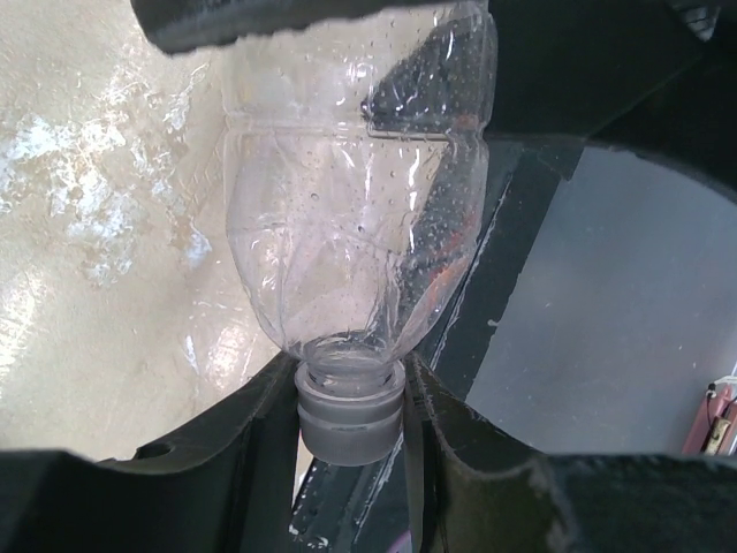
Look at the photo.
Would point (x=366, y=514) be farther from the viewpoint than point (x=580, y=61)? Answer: yes
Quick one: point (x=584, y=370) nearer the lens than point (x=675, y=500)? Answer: no
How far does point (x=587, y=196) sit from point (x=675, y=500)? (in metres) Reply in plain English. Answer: Best guess: 0.435 metres.
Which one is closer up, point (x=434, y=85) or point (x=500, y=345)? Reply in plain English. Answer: Point (x=434, y=85) is closer to the camera.
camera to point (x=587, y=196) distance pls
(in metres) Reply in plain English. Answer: Somewhere near 0.417 metres.
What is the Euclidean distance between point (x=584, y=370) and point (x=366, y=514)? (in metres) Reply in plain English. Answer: Close to 0.258 metres.
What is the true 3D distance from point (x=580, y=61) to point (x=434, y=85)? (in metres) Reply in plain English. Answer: Best guess: 0.036 metres.
